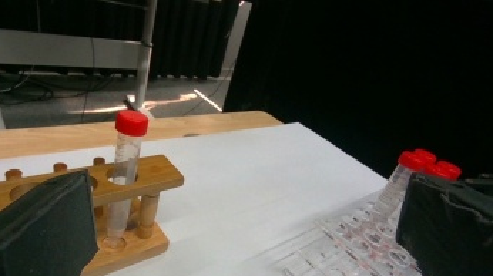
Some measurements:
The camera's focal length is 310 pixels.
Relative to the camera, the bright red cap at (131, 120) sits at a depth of 0.199 m.
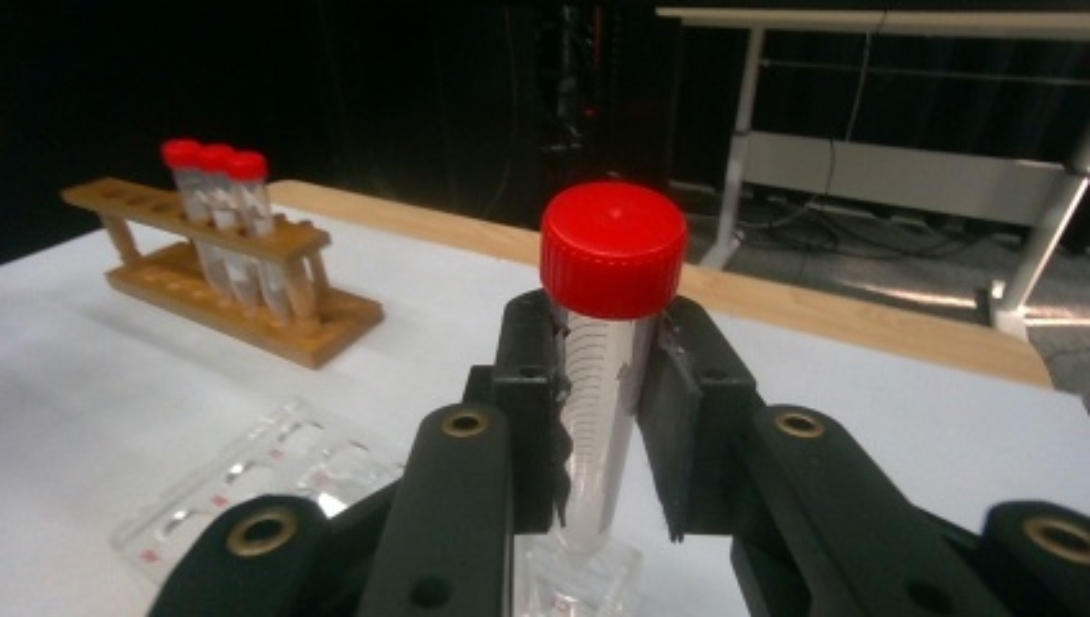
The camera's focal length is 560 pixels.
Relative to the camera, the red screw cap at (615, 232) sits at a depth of 0.067 m.
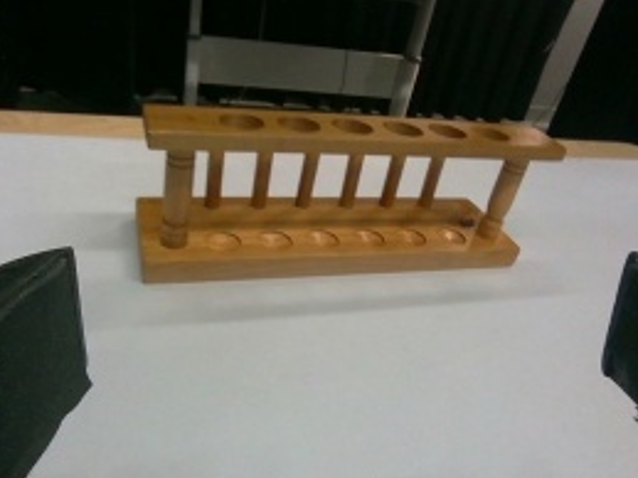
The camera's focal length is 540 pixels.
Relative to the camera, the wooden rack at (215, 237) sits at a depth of 0.300 m.
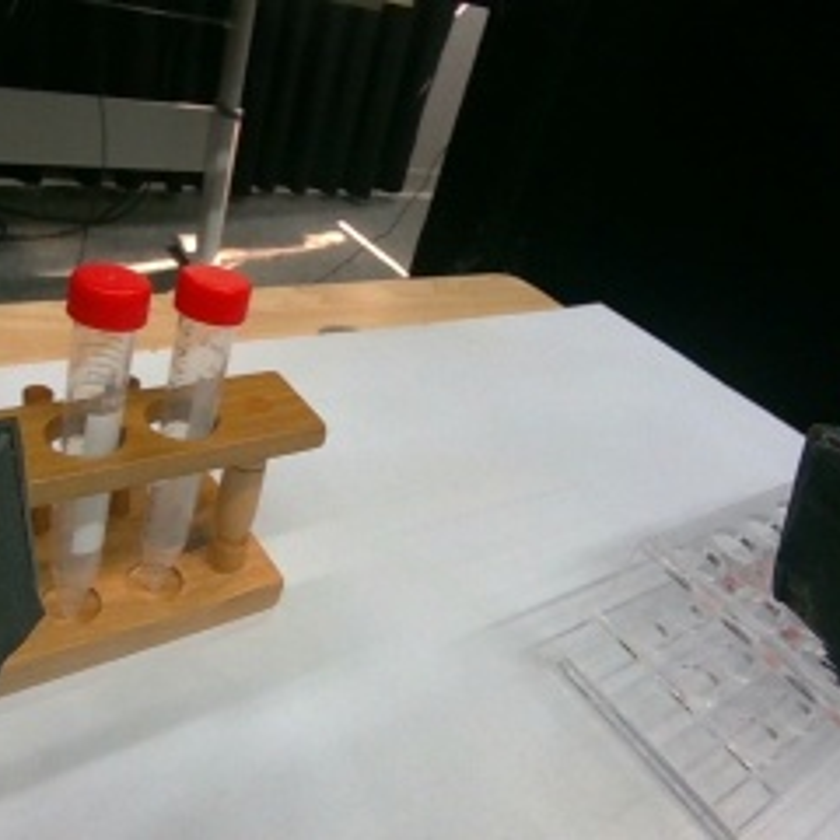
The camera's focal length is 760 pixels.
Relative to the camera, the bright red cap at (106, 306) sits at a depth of 0.192 m.
